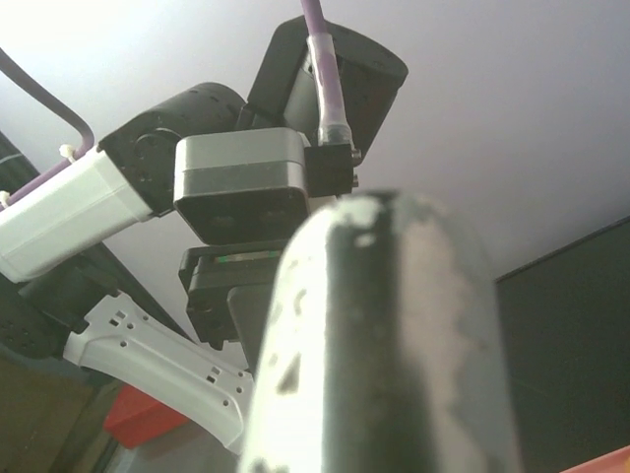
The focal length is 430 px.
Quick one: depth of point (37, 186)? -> 31.4 centimetres.
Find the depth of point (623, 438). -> 36.2 centimetres.
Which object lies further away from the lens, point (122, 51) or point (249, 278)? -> Point (122, 51).
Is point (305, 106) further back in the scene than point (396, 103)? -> No.
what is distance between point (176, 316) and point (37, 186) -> 50.2 centimetres.
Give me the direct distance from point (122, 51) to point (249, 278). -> 54.8 centimetres.
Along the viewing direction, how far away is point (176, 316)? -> 78.1 centimetres.
